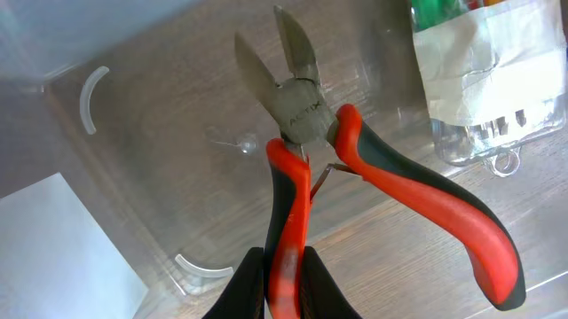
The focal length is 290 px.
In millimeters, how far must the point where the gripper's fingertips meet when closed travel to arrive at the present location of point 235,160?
94

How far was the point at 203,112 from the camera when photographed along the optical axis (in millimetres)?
169

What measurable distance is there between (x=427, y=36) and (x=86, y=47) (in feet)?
0.607

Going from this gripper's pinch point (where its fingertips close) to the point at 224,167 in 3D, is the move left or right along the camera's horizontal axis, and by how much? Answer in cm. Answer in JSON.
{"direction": "left", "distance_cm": 3.6}

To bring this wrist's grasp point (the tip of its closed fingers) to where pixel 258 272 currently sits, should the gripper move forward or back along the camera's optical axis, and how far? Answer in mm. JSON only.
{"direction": "back", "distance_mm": 19}

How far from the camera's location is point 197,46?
160 millimetres

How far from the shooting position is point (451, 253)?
21.3cm

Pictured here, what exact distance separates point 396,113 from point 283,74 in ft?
0.245

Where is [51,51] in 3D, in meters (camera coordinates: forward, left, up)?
(0.154, 0.125, 0.059)

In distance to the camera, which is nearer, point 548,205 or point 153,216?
point 153,216

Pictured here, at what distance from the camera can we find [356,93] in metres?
0.175

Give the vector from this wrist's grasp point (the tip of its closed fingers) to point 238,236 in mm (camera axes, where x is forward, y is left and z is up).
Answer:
(97, 30, -17)

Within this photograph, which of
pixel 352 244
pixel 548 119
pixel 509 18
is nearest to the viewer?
pixel 509 18

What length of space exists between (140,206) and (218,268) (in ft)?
0.217

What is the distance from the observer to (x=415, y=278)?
0.216 m

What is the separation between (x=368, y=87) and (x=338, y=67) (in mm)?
22

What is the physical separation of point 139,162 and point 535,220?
0.919 ft

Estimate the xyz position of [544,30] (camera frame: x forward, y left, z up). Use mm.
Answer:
(136, -124, 62)

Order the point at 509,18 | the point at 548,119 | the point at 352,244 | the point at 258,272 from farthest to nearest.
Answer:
the point at 352,244, the point at 548,119, the point at 509,18, the point at 258,272

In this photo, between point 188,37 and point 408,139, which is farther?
point 408,139

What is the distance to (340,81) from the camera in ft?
0.564

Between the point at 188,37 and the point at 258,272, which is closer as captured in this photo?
the point at 258,272

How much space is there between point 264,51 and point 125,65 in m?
0.077

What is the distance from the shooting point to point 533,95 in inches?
5.73

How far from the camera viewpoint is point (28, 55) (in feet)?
0.503

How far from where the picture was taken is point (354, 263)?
207 millimetres

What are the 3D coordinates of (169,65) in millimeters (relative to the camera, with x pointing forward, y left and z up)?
(161, 64, 54)
